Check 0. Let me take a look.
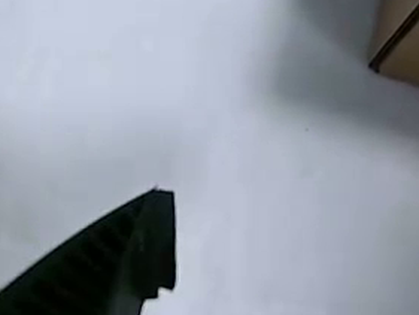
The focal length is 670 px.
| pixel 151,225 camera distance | 12.2 cm. |
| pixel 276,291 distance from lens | 19.1 cm. |
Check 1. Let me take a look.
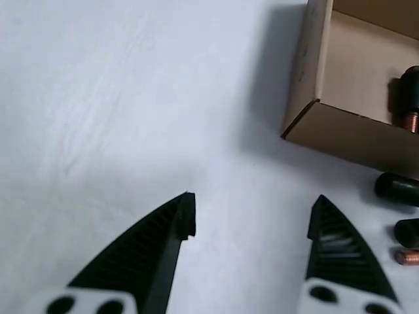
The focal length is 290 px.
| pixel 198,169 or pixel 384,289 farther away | Pixel 198,169. |
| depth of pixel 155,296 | 8.3 cm. |
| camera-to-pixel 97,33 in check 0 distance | 21.3 cm. |
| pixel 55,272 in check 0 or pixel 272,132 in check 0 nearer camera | Pixel 55,272 in check 0. |
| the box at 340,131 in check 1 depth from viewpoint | 19.5 cm. |
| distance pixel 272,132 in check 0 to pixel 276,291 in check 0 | 4.9 cm. |
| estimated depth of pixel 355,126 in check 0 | 21.5 cm. |
